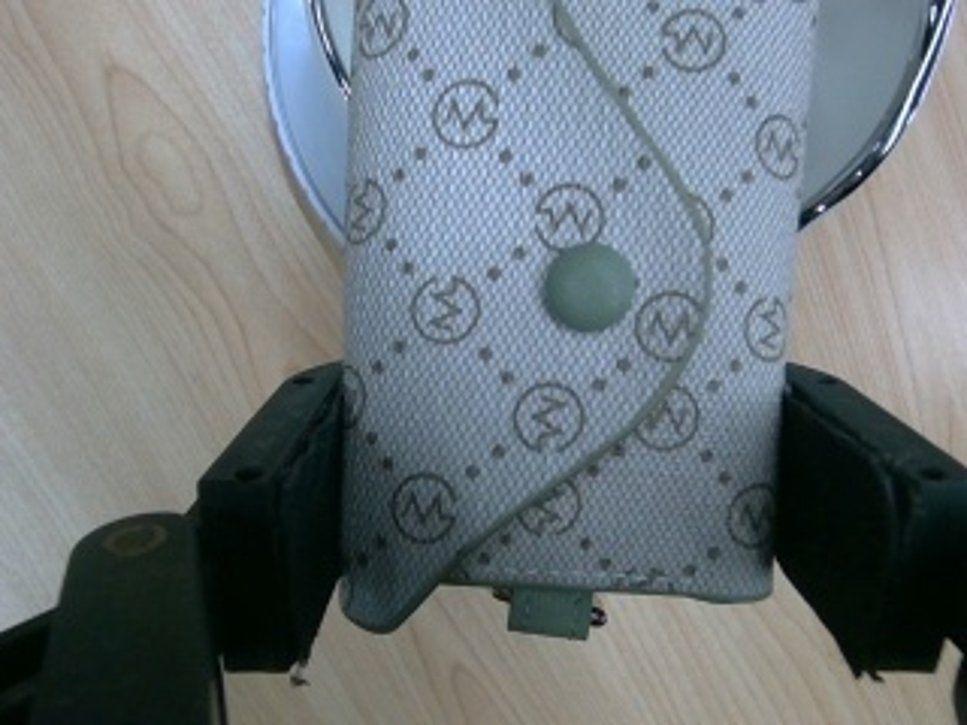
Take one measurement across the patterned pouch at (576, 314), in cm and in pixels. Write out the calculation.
Real size ≈ 5.4 cm
Endpoints: (349, 311), (785, 318)
Apparent size = sqrt((785 - 349)^2 + (318 - 311)^2) = 436 px
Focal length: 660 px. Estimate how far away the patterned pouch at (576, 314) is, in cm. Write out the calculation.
Distance = focal length * real size / apparent size = 660 * 5.4 / 436 = 8.2 cm
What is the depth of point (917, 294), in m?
0.264
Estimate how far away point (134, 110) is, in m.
0.187
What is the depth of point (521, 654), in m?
0.235
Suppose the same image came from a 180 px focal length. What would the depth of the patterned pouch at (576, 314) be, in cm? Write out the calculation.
Distance = focal length * real size / apparent size = 180 * 5.4 / 436 = 2.2 cm
